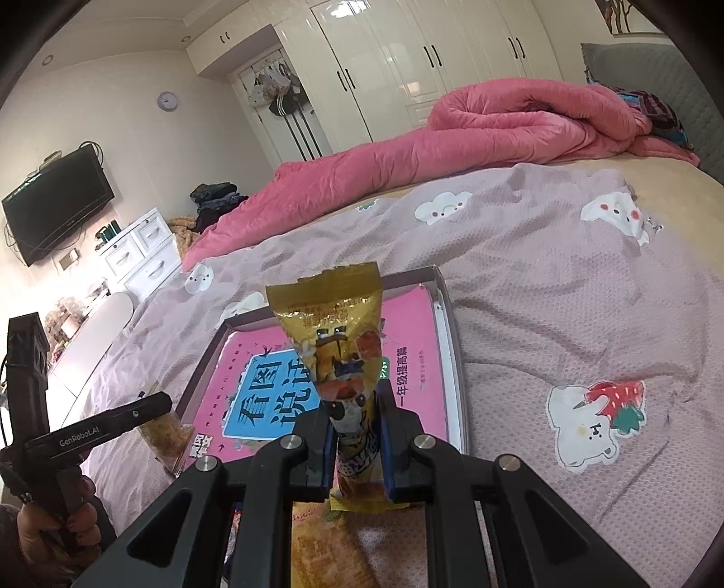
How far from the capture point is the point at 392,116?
2.009 metres

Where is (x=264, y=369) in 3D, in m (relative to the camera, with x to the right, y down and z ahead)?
(-0.110, 0.062, 0.307)

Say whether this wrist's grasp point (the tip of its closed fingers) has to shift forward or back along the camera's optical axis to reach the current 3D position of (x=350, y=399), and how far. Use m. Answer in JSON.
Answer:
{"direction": "back", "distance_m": 0.046}

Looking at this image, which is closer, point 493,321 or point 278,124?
point 493,321

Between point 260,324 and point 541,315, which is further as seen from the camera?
point 260,324

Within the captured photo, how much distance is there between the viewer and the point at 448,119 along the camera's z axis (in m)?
0.695

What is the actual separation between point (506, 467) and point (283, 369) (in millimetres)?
266

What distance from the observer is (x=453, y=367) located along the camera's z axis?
21.7 cm

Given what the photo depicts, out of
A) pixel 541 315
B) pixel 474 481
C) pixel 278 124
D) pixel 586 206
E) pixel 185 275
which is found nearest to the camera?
pixel 474 481

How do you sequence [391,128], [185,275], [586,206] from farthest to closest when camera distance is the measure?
[391,128]
[185,275]
[586,206]

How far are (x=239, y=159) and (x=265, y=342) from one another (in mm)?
3017

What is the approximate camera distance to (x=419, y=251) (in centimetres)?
33.7

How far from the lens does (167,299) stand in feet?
1.867

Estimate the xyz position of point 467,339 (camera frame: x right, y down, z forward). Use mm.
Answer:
(96, 21, 233)

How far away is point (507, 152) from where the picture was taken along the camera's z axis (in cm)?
51.8

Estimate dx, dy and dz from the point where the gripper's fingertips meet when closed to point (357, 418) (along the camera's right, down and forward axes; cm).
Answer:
(-0.2, -0.3, -4.3)

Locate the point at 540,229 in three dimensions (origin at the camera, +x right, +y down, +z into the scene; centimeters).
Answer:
(22.8, -10.8, 28.2)

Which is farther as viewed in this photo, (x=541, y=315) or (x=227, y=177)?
(x=227, y=177)

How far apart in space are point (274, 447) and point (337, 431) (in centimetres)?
2.3

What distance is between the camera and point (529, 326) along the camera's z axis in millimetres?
208

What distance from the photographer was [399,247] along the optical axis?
366mm

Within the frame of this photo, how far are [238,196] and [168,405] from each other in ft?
7.662

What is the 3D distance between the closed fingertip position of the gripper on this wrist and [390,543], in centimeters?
11.1

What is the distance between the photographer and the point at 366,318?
0.271 ft

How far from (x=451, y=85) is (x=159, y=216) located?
98.24 inches

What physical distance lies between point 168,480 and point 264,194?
955 mm

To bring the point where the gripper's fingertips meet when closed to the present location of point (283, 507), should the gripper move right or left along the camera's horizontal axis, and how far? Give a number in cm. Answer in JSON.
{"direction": "left", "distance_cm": 1.9}
